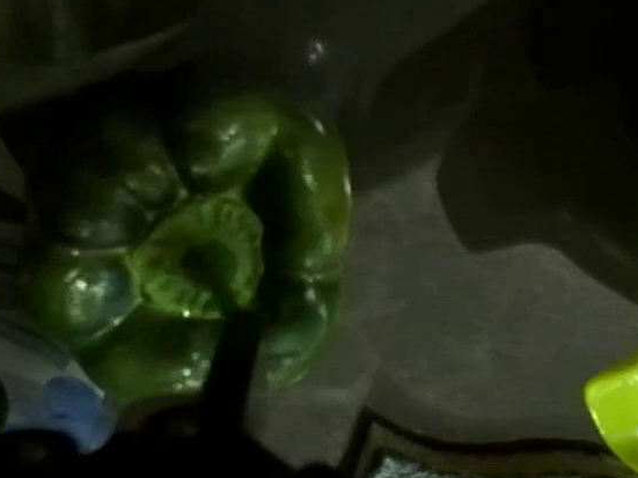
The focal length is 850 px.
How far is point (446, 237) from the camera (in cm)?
27.4
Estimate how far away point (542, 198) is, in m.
0.27
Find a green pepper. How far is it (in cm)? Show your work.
Position in the image: (187, 184)
Edge pixels: (29, 241), (348, 235)
Size in the image = √((348 - 29)² + (241 - 235)²) = 319 px
Actual size ≈ 7.0 cm
Depth = focal length × actual size / size in the image = 850 × 7.0 / 319 = 18.7 cm
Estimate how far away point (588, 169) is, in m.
0.26
